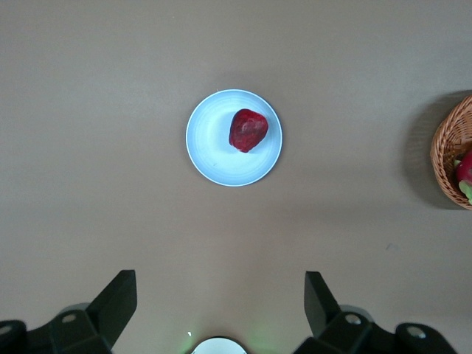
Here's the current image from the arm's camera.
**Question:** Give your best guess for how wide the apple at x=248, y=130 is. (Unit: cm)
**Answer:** 6.5

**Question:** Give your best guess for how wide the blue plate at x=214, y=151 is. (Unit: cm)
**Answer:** 20.0

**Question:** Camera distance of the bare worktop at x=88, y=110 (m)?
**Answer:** 0.614

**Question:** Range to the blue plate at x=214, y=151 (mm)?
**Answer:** 617

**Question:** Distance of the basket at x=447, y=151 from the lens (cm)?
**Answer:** 56.8

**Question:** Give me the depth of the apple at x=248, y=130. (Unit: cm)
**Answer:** 51.9

